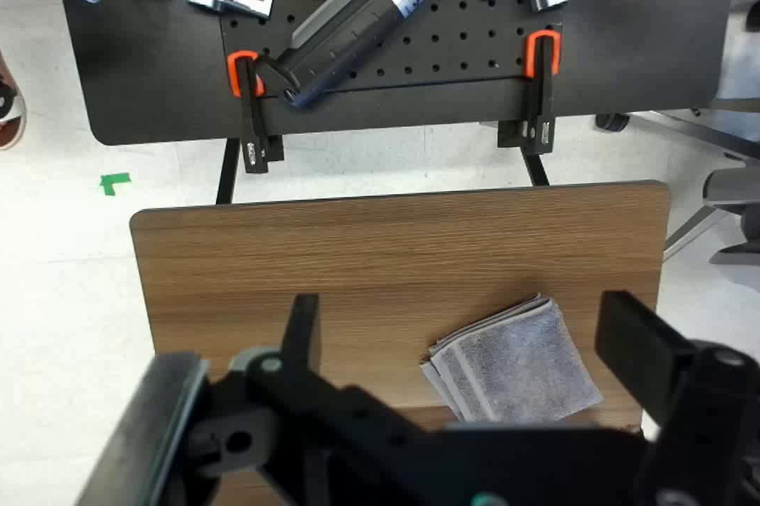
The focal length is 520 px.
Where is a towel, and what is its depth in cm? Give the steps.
Position in the image: (504, 370)
Edge pixels: (446, 403), (573, 345)
Size in the image = sqrt((573 - 446)**2 + (403 - 345)**2) = 140 px
Physical size ~ 17.9 cm
Distance from the camera = focal length * physical size / size in the image = 520 * 17.9 / 140 = 66.5 cm
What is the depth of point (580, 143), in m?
1.29
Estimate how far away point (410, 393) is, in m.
0.69
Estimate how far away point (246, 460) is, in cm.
11.5
